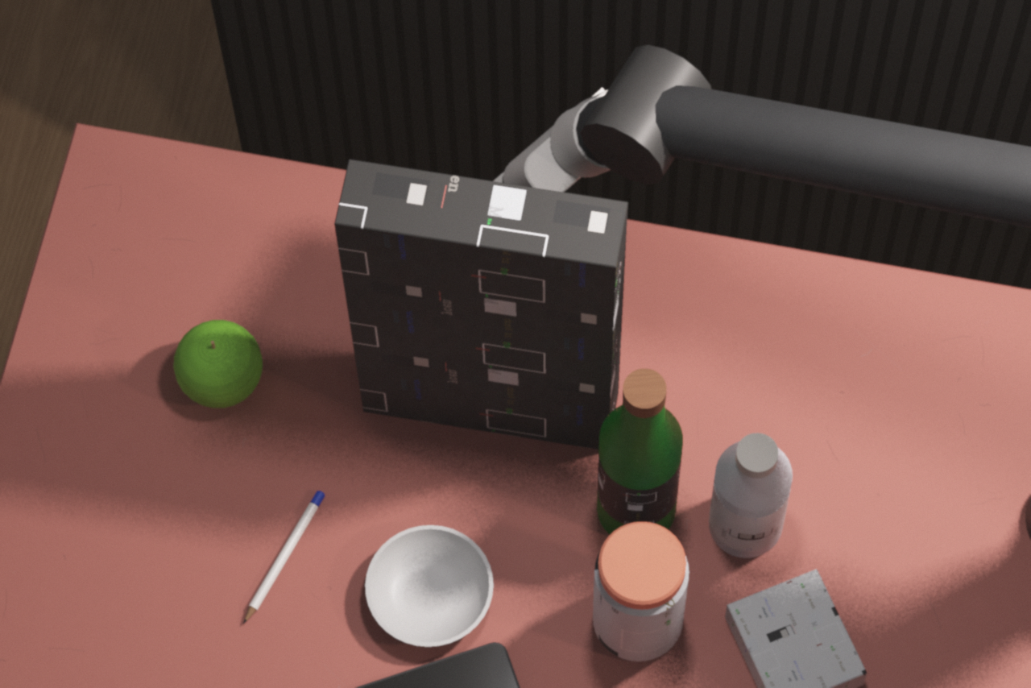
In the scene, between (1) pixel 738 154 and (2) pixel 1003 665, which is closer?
(1) pixel 738 154

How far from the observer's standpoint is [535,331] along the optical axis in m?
2.082

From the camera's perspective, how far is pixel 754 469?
6.897ft

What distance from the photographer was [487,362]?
2147mm

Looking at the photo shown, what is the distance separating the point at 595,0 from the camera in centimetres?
270.7

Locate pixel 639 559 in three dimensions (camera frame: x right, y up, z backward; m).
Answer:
(0.088, -0.152, -2.091)

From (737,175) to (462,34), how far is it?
33.4cm

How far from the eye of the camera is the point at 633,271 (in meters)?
2.325

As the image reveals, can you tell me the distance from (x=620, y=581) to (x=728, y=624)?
0.153 m

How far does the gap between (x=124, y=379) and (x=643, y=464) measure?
0.443 m

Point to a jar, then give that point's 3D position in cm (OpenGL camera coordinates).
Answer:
(639, 591), at (8.7, -17.4, -208.1)

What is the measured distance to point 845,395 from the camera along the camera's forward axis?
228.0 cm

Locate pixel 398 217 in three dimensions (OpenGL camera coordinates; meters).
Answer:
(-0.078, 0.085, -1.980)

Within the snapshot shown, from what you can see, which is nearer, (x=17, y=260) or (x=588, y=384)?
(x=588, y=384)

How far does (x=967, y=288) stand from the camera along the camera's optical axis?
91.15 inches

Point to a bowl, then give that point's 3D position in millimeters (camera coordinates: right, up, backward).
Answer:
[429,586], at (-64, -181, -2218)

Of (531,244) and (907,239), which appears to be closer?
(531,244)

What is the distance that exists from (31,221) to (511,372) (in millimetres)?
1314

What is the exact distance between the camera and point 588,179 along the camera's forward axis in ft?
9.963
